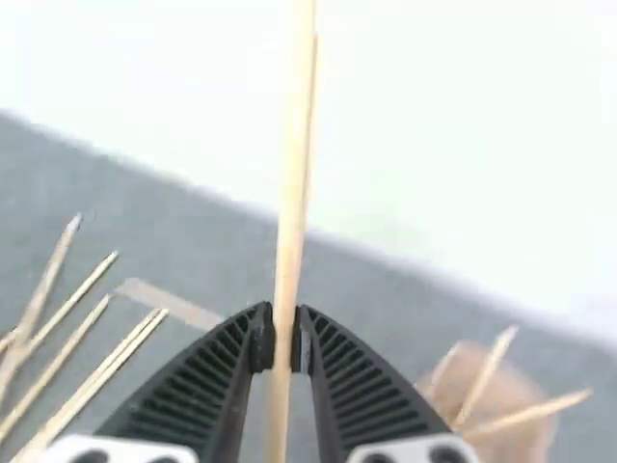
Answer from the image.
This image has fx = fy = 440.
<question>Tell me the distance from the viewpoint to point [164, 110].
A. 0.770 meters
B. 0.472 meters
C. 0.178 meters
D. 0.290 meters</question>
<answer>B</answer>
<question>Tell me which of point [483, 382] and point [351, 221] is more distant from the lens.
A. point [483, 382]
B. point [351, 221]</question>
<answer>B</answer>
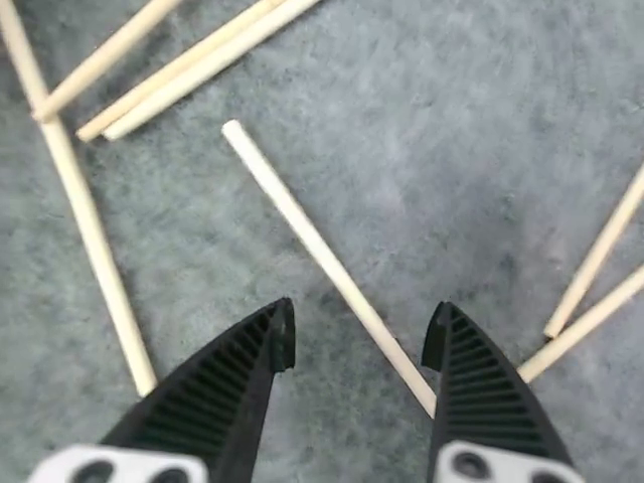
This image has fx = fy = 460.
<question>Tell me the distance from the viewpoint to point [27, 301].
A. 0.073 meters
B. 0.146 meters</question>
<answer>B</answer>
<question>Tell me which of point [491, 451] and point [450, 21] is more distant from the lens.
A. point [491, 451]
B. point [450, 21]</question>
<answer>B</answer>
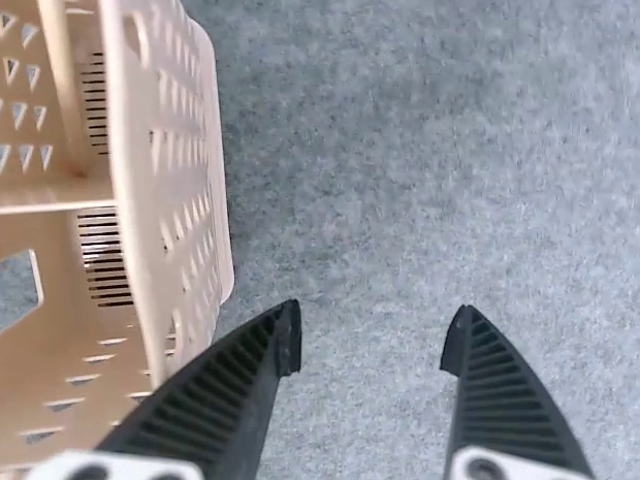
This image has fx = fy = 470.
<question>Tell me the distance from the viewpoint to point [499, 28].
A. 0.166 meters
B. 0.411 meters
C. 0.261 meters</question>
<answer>C</answer>
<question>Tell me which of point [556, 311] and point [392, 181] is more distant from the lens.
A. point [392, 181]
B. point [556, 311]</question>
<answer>B</answer>
